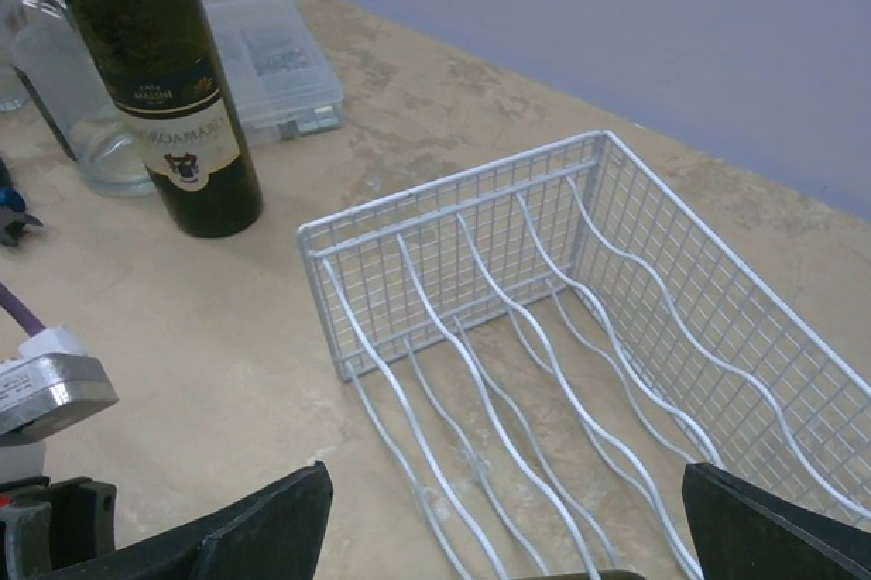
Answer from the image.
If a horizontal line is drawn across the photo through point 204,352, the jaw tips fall below it.
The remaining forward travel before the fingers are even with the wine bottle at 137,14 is 31 centimeters.
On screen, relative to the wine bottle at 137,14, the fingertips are lower.
